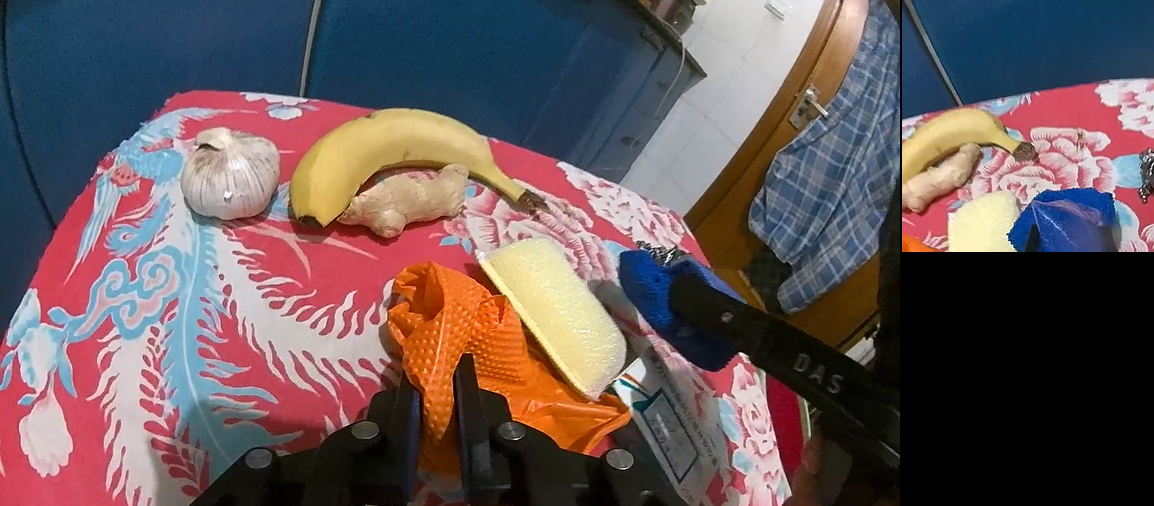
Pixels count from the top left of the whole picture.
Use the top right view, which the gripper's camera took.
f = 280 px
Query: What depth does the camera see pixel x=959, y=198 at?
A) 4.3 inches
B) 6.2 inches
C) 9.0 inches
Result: C
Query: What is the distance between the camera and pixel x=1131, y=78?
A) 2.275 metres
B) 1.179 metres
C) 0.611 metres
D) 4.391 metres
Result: C
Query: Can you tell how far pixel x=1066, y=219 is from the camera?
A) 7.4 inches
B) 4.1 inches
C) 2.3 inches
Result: B
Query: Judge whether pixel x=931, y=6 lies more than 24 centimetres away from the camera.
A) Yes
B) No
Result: A
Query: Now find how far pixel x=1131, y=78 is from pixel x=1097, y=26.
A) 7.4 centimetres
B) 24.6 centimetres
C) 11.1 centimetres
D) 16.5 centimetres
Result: D
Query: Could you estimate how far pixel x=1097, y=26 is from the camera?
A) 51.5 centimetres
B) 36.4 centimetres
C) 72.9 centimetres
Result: A
